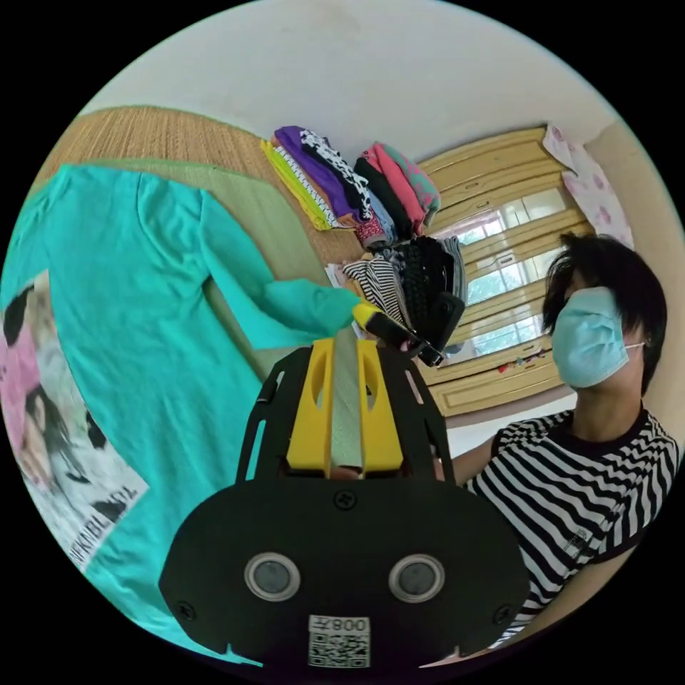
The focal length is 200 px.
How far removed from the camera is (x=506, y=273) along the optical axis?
1.004 metres

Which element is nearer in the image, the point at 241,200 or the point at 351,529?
the point at 351,529

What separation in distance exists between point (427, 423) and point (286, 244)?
0.442m

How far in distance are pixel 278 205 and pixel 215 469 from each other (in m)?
0.539

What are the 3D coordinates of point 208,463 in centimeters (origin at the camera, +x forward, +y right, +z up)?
(16.4, -14.6, -12.1)

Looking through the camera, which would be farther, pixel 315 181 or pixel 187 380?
pixel 315 181

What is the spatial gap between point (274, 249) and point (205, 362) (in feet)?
0.875

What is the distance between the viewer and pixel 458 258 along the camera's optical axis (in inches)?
27.14

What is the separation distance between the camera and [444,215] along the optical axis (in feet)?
3.323

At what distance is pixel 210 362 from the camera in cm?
20.4

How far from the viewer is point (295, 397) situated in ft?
0.277

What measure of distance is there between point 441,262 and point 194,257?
0.820 m

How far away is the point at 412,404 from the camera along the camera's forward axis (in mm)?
82

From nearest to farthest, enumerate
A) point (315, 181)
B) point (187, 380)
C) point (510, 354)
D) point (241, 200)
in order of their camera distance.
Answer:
point (187, 380) → point (241, 200) → point (315, 181) → point (510, 354)

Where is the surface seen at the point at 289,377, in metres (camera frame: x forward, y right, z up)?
(0.094, -0.027, -0.013)

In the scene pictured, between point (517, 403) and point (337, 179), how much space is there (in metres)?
1.977

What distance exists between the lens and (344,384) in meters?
0.415

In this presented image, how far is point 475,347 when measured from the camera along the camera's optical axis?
4.237 feet

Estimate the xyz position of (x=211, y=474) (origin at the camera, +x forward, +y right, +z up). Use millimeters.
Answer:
(161, -144, -134)

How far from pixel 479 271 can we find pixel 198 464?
151.5 centimetres

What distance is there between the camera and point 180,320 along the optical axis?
18.1cm

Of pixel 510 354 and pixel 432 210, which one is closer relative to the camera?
pixel 432 210

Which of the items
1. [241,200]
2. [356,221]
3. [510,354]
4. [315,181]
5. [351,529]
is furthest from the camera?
[510,354]
